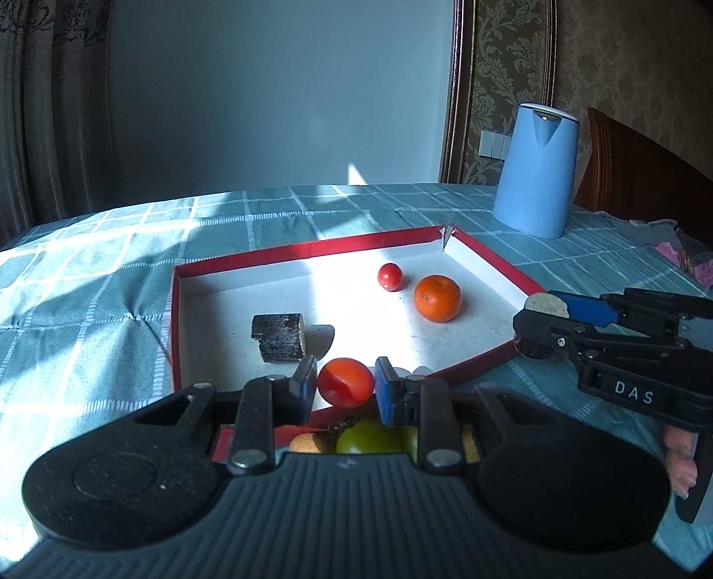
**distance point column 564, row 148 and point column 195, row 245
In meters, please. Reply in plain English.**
Somewhere around 0.590 m.

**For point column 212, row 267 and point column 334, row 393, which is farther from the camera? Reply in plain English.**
Point column 212, row 267 is deeper.

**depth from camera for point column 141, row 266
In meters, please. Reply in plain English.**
Looks like 0.334 m.

